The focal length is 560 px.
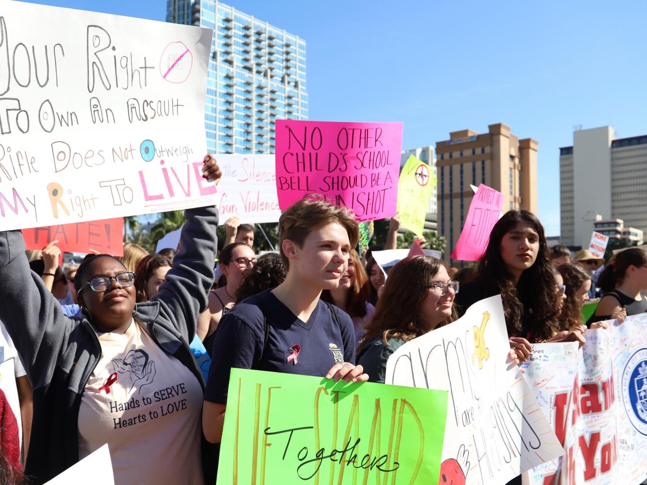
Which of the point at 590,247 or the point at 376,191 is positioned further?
the point at 590,247

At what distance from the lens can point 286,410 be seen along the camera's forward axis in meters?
1.78

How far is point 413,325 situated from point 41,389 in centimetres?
162

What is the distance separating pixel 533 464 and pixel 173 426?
169cm

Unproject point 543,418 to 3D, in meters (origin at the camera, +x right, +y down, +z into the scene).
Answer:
(1.06, 0.85, 2.72)

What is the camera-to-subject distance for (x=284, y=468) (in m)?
1.75

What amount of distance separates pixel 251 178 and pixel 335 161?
7.61ft

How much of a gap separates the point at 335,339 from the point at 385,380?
25 cm

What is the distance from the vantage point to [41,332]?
6.48 ft

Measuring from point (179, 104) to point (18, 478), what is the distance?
1.82 metres

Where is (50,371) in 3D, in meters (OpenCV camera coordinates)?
(-0.99, 0.47, 2.00)

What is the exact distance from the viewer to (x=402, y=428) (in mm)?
1881

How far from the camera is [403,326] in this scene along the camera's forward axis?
8.84 feet

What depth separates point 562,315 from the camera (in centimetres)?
373

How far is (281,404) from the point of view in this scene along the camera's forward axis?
178 cm

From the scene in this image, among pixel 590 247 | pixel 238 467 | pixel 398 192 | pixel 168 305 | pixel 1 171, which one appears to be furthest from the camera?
pixel 590 247

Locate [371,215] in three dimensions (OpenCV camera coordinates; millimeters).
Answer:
(375, -211, 4409)

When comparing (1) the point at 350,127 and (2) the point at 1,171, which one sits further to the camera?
(1) the point at 350,127

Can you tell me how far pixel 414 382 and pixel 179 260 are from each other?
3.95ft

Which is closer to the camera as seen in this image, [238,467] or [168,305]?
[238,467]

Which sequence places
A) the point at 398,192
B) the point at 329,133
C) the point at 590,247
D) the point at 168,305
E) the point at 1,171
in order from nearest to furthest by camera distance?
the point at 1,171, the point at 168,305, the point at 329,133, the point at 398,192, the point at 590,247

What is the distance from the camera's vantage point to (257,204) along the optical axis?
6.43m

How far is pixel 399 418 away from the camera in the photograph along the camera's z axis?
1.88 meters
